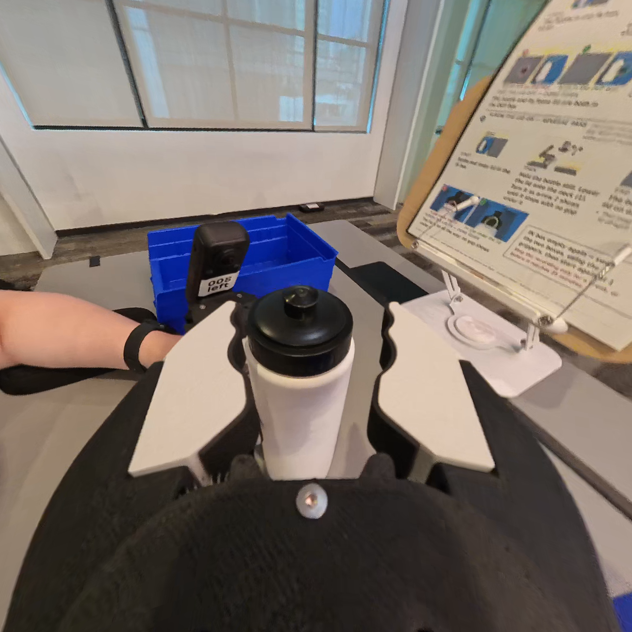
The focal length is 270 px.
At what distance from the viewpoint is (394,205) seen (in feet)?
10.798

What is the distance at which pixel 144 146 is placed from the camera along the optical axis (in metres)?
2.189

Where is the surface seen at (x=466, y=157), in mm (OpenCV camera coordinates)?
(204, -215, 359)

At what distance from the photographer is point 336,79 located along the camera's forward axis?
104.45 inches

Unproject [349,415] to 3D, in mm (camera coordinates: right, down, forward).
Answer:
(43, 125, 334)

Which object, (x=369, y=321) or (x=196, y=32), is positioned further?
(x=196, y=32)

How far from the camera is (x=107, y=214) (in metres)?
2.317

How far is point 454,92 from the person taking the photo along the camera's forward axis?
334.7 cm

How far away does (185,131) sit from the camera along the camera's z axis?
7.443ft

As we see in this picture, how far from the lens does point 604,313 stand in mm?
250

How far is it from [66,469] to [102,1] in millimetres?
2901

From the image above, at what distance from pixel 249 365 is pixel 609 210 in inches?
14.00

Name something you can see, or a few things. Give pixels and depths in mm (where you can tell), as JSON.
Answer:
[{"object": "lid", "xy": [301, 328], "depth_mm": 149}, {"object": "bottle", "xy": [301, 410], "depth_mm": 168}, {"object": "blue bin", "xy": [273, 260]}, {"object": "white stand", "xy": [513, 349], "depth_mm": 426}]

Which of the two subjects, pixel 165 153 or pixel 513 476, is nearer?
pixel 513 476

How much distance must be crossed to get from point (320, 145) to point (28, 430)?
10.686ft

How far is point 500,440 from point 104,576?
0.082 m

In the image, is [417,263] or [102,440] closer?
[102,440]

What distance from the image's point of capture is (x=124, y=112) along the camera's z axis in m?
2.065
